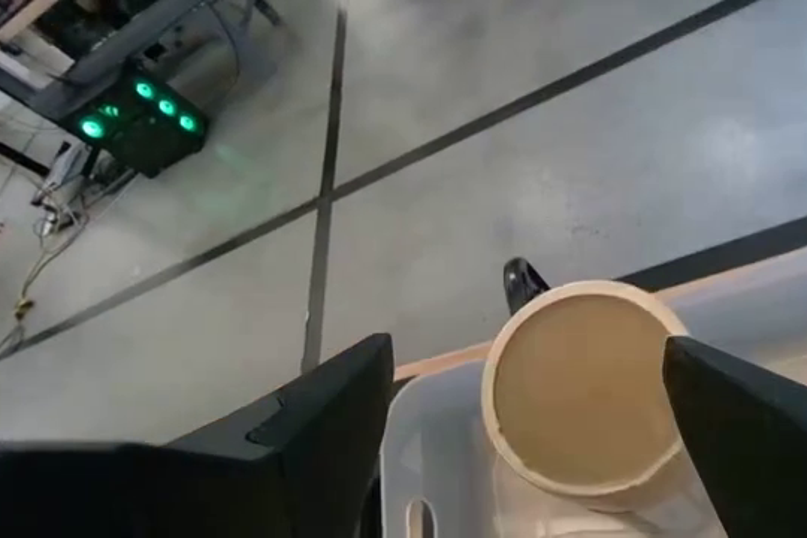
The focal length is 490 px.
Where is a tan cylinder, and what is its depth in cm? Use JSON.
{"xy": [580, 384], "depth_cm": 12.8}
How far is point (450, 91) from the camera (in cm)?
189.8
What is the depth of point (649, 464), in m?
0.111
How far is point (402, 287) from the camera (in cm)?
151.2
